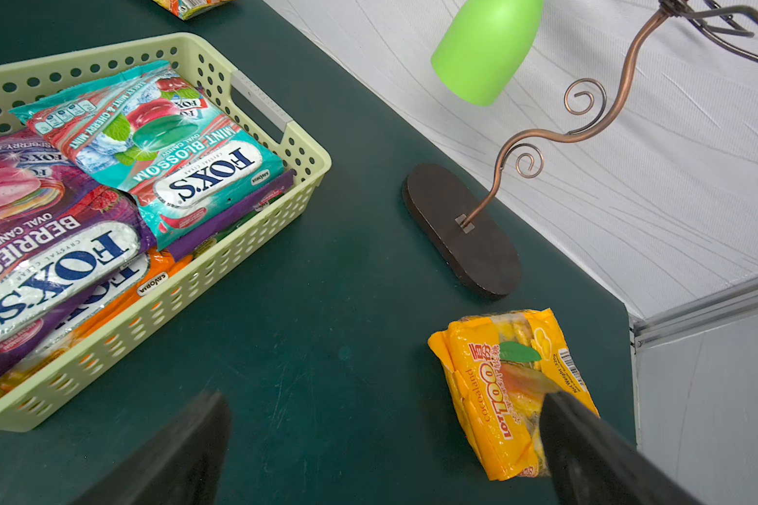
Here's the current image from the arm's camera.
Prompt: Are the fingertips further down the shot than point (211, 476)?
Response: nope

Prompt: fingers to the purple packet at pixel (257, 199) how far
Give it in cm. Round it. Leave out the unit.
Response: 28

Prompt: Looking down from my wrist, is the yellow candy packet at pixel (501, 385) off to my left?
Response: nope

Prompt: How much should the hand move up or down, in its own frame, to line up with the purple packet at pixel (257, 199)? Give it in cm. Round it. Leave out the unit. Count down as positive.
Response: 4

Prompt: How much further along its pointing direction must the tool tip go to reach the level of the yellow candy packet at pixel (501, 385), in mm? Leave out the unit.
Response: 169

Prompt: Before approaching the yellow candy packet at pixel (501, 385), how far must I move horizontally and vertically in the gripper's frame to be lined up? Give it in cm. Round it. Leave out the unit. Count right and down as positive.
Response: [12, 20]

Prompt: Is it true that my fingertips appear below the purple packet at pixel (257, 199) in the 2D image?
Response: yep

